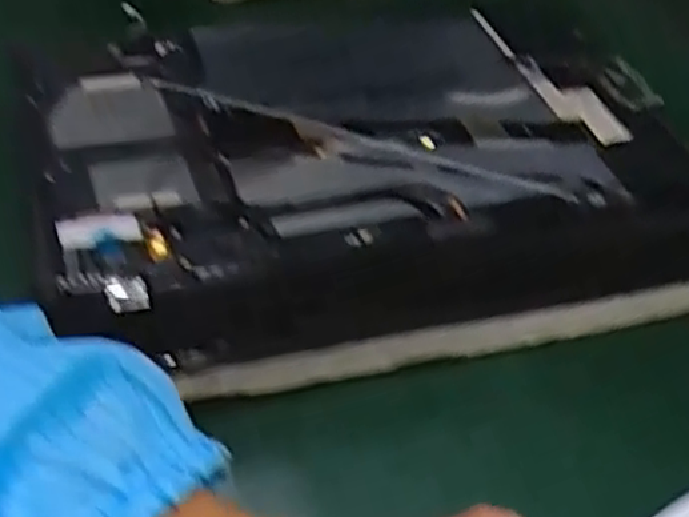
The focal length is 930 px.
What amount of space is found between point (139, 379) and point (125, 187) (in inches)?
3.18

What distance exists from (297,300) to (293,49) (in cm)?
11.5

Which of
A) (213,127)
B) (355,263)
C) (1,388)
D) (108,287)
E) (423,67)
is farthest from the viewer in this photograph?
(423,67)

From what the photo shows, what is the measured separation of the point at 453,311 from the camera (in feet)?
1.060

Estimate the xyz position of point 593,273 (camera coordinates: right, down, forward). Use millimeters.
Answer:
(91, 5, 334)

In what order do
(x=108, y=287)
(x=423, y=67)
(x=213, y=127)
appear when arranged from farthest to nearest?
(x=423, y=67) → (x=213, y=127) → (x=108, y=287)

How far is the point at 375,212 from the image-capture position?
312mm

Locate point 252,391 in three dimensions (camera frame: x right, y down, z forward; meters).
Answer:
(-0.031, 0.045, 0.311)

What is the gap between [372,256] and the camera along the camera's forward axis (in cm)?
29.9

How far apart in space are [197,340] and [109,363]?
49 mm

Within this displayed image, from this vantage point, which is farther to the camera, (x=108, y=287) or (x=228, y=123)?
(x=228, y=123)

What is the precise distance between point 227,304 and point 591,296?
139mm

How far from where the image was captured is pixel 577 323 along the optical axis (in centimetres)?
34.6

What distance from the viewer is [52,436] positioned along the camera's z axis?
0.231m

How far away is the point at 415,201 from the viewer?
0.314 meters

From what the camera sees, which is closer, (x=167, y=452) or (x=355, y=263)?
(x=167, y=452)

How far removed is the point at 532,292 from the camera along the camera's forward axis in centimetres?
32.9

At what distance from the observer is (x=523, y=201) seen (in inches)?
12.51

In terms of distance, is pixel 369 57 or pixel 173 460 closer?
pixel 173 460

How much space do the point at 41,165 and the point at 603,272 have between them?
19.8 cm

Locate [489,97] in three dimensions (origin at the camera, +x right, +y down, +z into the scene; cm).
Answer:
(6.0, -6.6, 38.4)

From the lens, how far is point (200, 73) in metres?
0.360
